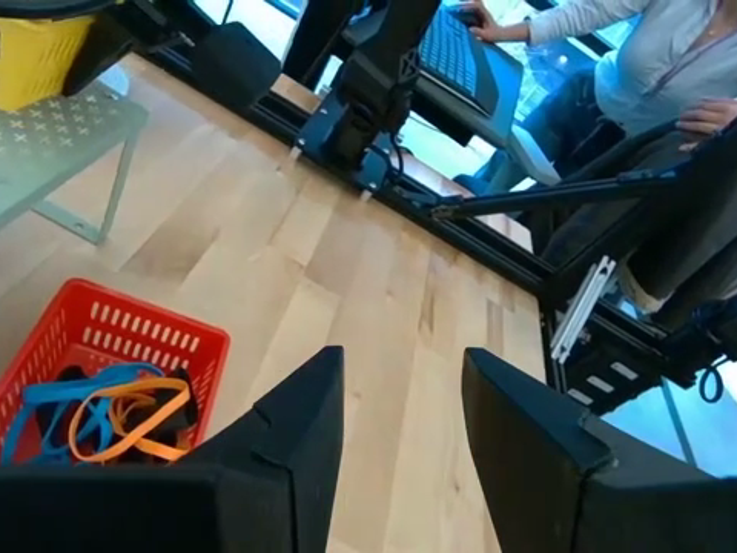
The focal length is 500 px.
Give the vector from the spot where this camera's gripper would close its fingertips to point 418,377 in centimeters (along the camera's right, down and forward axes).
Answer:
(4.4, 8.2, 39.9)

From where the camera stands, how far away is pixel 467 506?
17.23 inches

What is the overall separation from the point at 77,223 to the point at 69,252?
3.4cm

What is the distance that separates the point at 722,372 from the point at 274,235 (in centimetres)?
72.0

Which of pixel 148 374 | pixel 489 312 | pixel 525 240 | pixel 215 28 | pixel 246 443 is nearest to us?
pixel 246 443

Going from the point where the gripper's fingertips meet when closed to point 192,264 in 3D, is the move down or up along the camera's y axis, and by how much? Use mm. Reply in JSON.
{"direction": "up", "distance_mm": 31}

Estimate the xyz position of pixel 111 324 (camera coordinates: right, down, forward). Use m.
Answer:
(-0.181, 0.034, 0.342)

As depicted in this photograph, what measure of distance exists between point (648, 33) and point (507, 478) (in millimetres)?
1616

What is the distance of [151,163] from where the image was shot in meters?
0.51

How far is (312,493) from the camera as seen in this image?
7.0 centimetres

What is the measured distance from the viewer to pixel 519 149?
1.32 metres

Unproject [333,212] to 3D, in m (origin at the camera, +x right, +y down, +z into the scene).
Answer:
(-0.043, -0.079, 0.616)

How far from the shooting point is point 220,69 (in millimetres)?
259

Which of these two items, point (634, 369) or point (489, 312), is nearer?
point (489, 312)

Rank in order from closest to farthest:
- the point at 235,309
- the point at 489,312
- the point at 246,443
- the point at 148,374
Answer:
1. the point at 246,443
2. the point at 148,374
3. the point at 235,309
4. the point at 489,312

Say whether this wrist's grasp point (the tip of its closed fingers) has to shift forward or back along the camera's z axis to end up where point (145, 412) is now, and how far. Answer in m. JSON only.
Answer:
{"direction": "forward", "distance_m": 0.198}

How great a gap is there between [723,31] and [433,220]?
3.516 feet

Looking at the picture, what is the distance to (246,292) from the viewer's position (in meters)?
0.46

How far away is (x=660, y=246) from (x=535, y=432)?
52.93 inches

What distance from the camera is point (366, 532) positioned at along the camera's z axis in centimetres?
37.5

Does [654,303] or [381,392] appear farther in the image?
[654,303]

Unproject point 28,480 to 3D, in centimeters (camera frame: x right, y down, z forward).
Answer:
(-2.4, 1.5, 3.4)

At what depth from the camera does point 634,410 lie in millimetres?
2388

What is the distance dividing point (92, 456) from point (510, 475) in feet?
0.87

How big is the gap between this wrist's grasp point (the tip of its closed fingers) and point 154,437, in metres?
0.23

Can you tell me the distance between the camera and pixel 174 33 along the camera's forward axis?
10.43 inches
